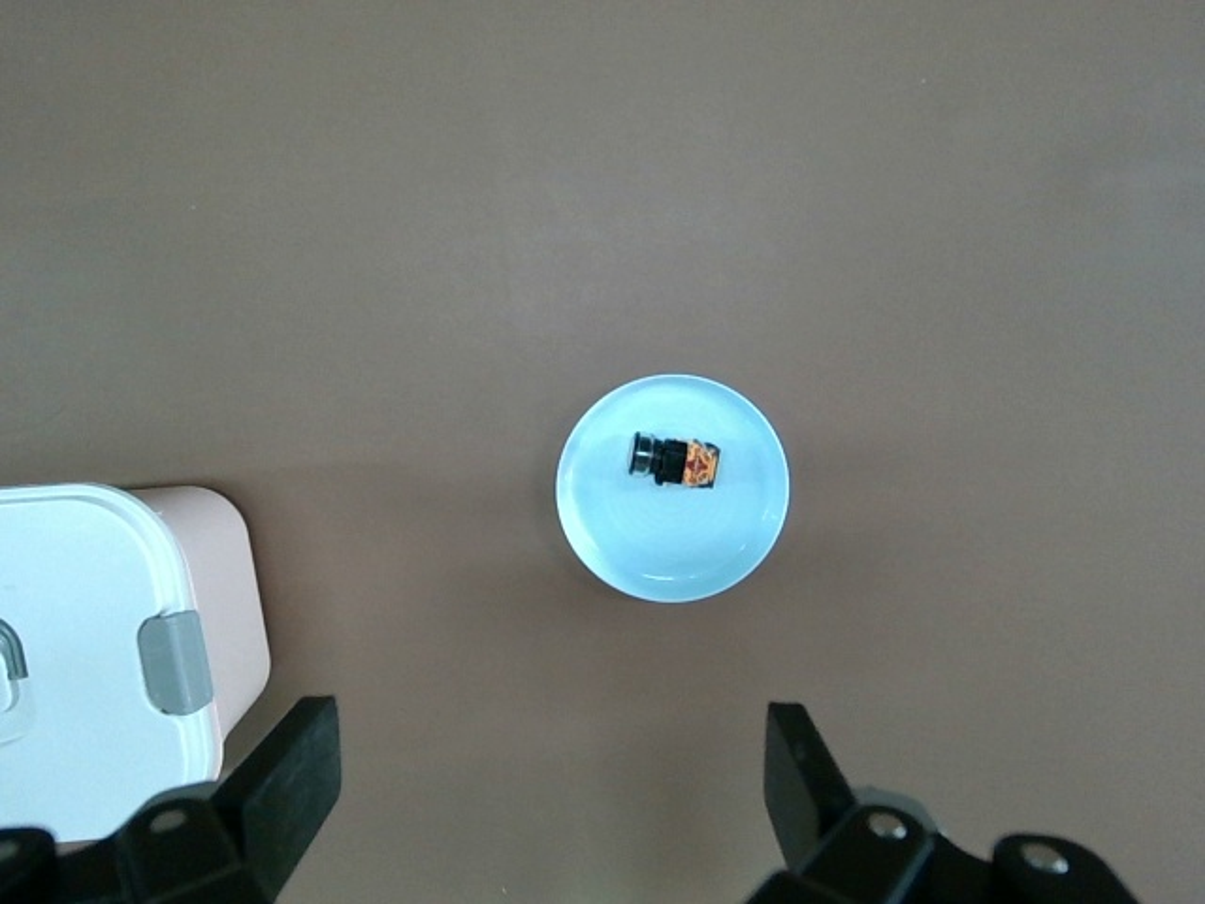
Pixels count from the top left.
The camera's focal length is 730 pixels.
Question: Do you know how wide the light blue plate is (inches)?
Answer: 7.3

Question: Please determine how far apart the white lidded box @ (95, 643) and the orange switch @ (678, 458) are. Report lengths in inches.
Answer: 16.3

